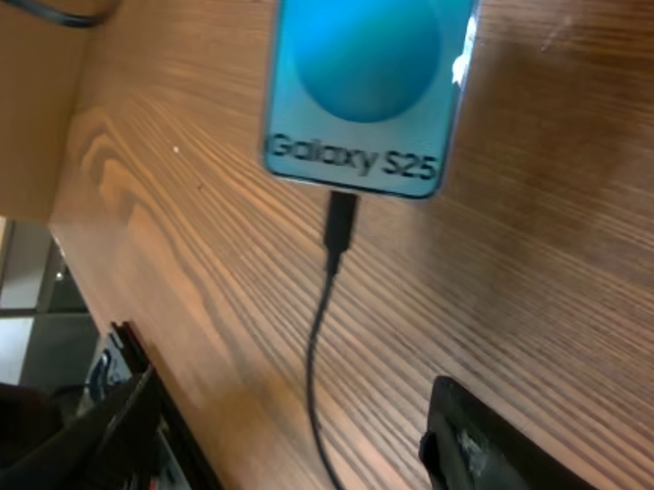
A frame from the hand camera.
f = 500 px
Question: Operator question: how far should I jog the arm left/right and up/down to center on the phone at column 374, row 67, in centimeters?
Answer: right 2.8; up 4.7

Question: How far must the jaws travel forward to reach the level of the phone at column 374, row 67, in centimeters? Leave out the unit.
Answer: 10.8

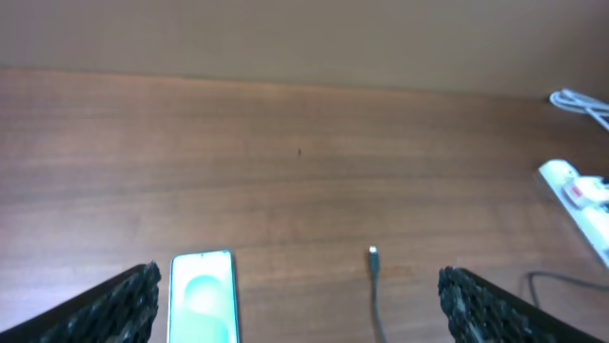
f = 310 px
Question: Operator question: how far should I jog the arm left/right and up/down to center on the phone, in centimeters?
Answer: left 11.1; down 20.5

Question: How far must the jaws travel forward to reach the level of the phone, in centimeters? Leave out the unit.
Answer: 16.7

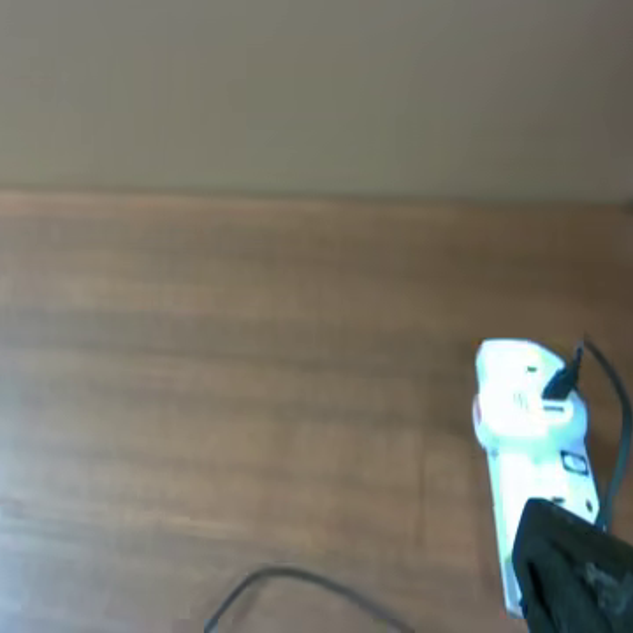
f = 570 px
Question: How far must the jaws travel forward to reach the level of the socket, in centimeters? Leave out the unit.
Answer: 24.8

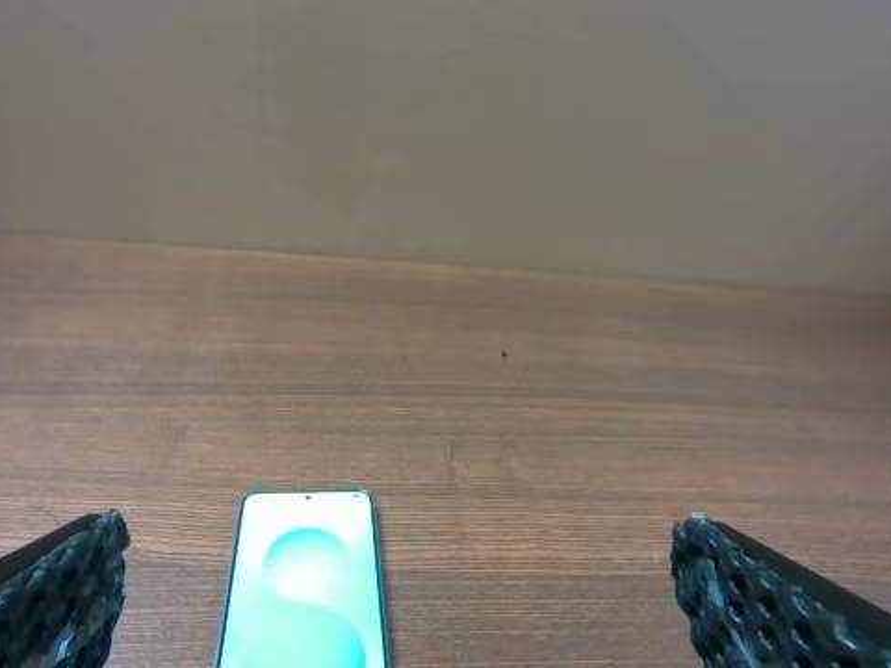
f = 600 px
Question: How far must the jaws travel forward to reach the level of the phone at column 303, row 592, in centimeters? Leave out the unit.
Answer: 12.0

